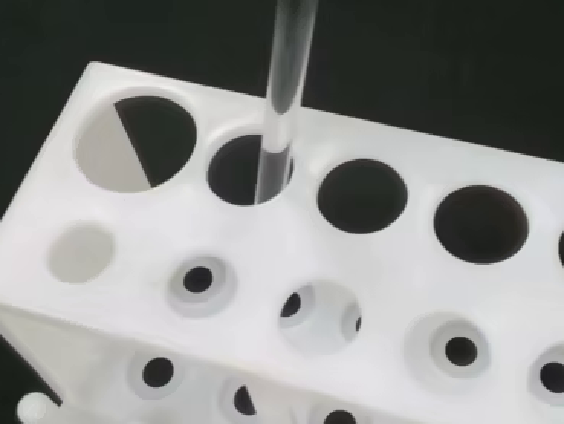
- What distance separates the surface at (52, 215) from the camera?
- It's 0.226 meters away.
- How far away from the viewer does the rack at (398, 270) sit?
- Roughly 0.209 meters from the viewpoint.
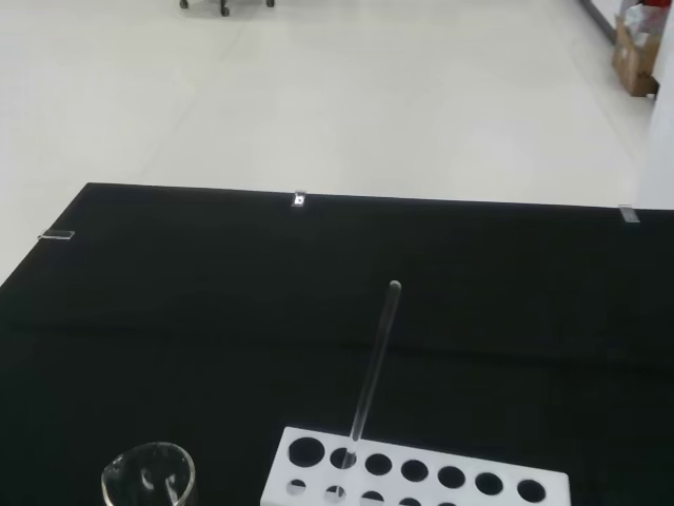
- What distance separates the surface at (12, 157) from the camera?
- It's 2.522 meters away.
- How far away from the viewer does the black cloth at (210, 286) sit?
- Roughly 0.827 meters from the viewpoint.
